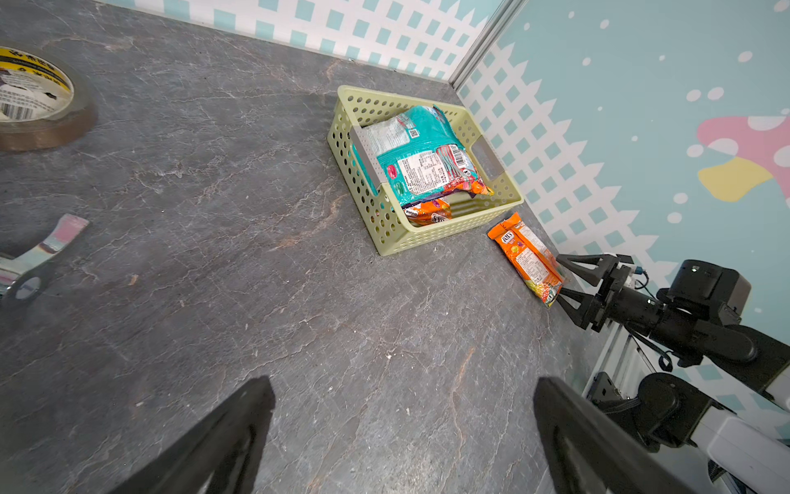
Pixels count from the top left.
Pointing the fingers straight at the pale yellow-green basket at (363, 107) calls for a shift of 0.050 meters to the left and 0.067 meters up.
The pale yellow-green basket lies ahead of the gripper tips, along the gripper axis, by 0.374 meters.
